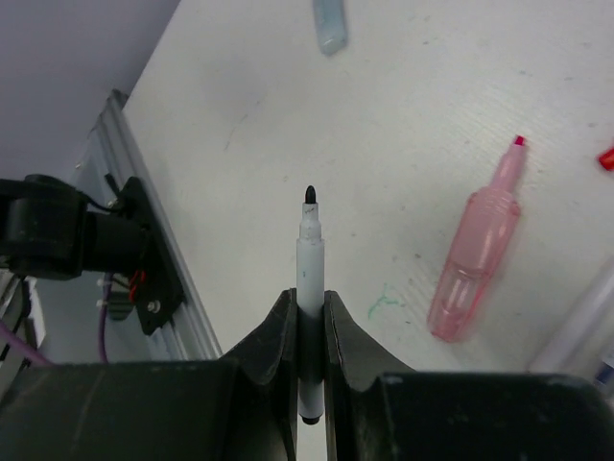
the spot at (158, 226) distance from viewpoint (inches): 16.5
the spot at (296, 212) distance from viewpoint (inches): 11.9
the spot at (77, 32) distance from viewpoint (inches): 19.7
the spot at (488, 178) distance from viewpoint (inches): 8.4
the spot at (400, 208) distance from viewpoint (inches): 9.6
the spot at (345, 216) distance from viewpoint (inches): 10.7
